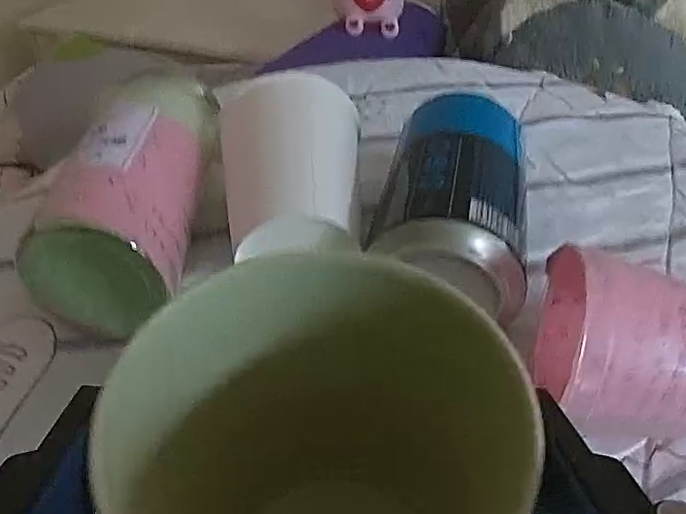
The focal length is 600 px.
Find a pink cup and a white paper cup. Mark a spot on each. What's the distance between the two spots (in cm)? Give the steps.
Pink cup: at (637, 354), depth ≈ 16.5 cm
White paper cup: at (286, 130), depth ≈ 25.3 cm
Gap in the image plane ≈ 13.9 cm
Depth gap = 25.3 − 16.5 = 8.8 cm
Straight-line distance = √(gap in the image plane² + depth gap²) = √(13.9² + 8.8²) = 16.5 cm
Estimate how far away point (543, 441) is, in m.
0.094
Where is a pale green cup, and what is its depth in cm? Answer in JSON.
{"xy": [319, 436], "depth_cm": 13.6}
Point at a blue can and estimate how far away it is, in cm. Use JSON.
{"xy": [454, 204], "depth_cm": 21.2}
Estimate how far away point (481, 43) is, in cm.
90.8
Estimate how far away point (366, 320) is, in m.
0.118
